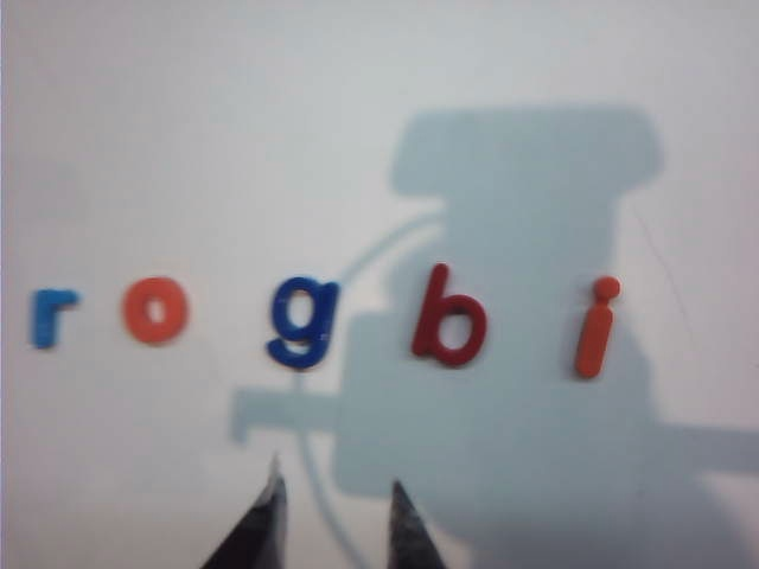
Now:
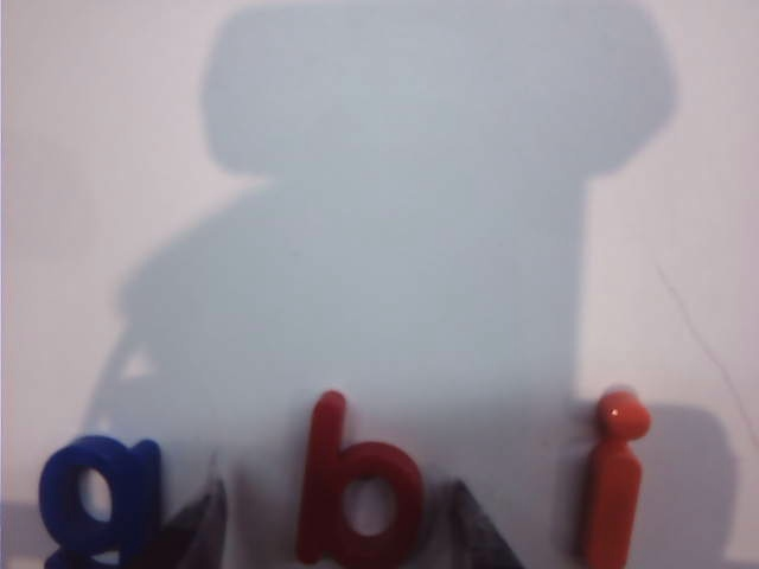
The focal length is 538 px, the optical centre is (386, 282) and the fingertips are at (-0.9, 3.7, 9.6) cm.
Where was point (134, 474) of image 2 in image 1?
[325, 297]
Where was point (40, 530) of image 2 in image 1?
[266, 327]
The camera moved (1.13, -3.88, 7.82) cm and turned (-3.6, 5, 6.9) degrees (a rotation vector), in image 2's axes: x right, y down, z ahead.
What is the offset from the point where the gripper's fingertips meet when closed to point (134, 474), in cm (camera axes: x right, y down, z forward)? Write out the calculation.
Match in image 1: (325, 297)
Lens distortion: small
Corrected for the turn = (325, 297) rotated by (3.6, -5, -6.9) degrees = (277, 273)
Parallax in y = 273 - 474 = -201 px
Pixels from centre = 273 - 282 = -9 px
Depth = (focal length * move down - pixels from centre * move ahead) / parallax = (538 * (-3.88) - (-9) * 7.82) / (-201) = (-2087.44 - (-70.38)) / (-201) = -2017.06 / (-201) = 10.0 cm
Right of the camera = (x - centre x) * depth / focal length = (134 - 386) * 10.0 / 538 = -4.7 cm
Down from the camera = (y - centre y) * depth / focal length = (474 - 282) * 10.0 / 538 = 3.6 cm
From the fingertips = (right, down, depth) - fingertips = (-4.7, 3.6, 10.0) - (-0.9, 3.7, 9.6) = (-3.8, -0.1, 0.4) cm
Between the fingers? maybe
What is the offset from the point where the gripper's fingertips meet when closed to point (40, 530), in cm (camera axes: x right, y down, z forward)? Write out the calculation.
Match in image 1: (266, 327)
Lens distortion: small
Corrected for the turn = (266, 327) rotated by (3.6, -5, -6.9) degrees = (221, 311)
Parallax in y = 311 - 530 = -219 px
Pixels from centre = 311 - 282 = 29 px
Depth = (focal length * move down - pixels from centre * move ahead) / parallax = (538 * (-3.88) - 29 * 7.82) / (-219) = (-2087.44 - 226.78) / (-219) = -2314.22 / (-219) = 10.6 cm
Right of the camera = (x - centre x) * depth / focal length = (40 - 386) * 10.6 / 538 = -6.8 cm
Down from the camera = (y - centre y) * depth / focal length = (530 - 282) * 10.6 / 538 = 4.9 cm
From the fingertips = (right, down, depth) - fingertips = (-6.8, 4.9, 10.6) - (-0.9, 3.7, 9.6) = (-5.9, 1.2, 1.0) cm
Between the fingers? no
